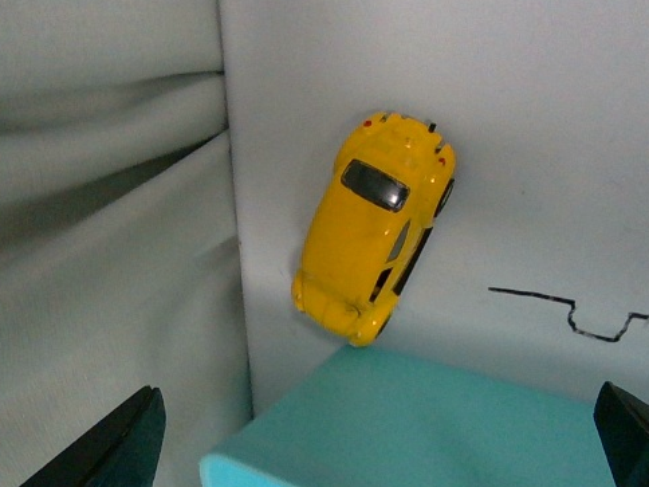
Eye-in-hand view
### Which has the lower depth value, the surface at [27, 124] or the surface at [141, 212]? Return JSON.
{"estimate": "surface at [27, 124]"}

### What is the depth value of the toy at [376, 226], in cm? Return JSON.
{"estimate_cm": 20.5}

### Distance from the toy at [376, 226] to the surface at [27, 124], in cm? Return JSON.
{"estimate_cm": 12.4}

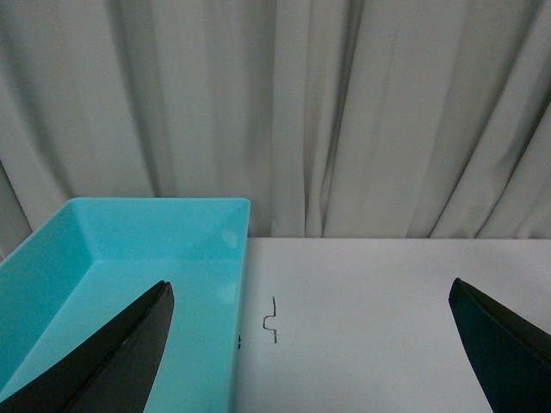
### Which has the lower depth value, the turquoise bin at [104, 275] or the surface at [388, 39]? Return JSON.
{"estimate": "surface at [388, 39]"}

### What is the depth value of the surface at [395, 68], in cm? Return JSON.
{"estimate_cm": 40.1}

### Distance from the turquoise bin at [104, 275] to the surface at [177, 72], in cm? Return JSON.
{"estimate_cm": 28.8}

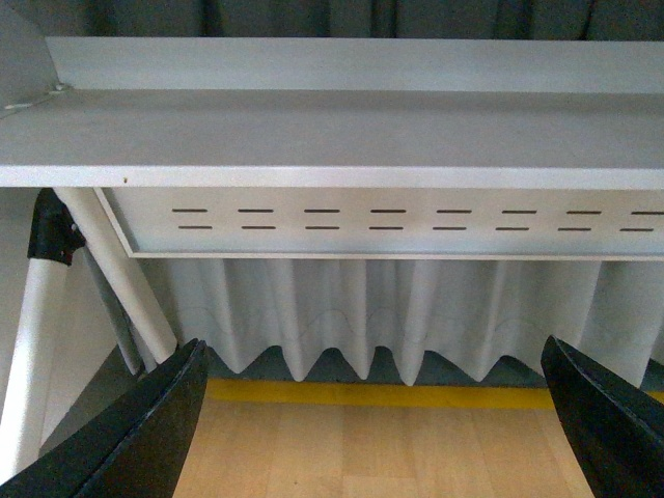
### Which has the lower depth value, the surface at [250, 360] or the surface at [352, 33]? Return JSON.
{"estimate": "surface at [352, 33]"}

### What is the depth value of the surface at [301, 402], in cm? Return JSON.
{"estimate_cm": 80.6}

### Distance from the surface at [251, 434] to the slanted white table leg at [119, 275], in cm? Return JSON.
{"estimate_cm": 37.1}

